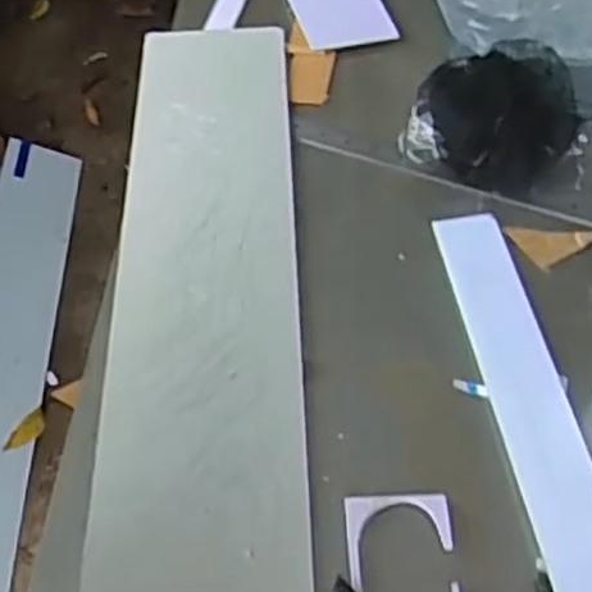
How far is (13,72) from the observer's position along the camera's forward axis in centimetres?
203.1

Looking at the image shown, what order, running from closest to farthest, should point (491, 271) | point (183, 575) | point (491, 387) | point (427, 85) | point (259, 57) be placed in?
point (183, 575), point (491, 387), point (491, 271), point (427, 85), point (259, 57)

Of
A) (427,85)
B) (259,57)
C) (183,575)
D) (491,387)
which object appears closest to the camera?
(183,575)

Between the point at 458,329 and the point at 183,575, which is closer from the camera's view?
the point at 183,575

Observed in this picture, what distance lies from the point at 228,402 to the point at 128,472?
7.9 centimetres

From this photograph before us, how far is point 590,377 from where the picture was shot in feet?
2.053

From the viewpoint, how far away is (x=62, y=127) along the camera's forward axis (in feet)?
6.444

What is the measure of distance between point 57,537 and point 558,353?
0.363 metres

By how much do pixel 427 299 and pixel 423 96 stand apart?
20.4 centimetres

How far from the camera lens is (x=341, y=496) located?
0.572 meters

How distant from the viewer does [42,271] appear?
167.5 cm

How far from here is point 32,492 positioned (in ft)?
4.655

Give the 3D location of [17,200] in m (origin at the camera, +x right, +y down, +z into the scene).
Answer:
(-0.549, -0.189, 1.737)

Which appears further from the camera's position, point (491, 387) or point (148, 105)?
point (148, 105)

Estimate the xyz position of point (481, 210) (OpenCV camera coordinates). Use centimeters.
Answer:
(15.3, -7.1, 72.9)

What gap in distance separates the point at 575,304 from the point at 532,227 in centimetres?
8.3

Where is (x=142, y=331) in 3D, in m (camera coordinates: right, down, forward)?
(-0.111, 0.025, 0.645)

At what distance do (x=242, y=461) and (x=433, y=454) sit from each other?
0.410 feet

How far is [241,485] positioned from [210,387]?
7.3cm

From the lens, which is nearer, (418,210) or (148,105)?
(418,210)

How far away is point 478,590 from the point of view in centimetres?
53.4

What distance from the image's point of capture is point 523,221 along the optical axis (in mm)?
723

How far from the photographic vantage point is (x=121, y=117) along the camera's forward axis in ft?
6.522
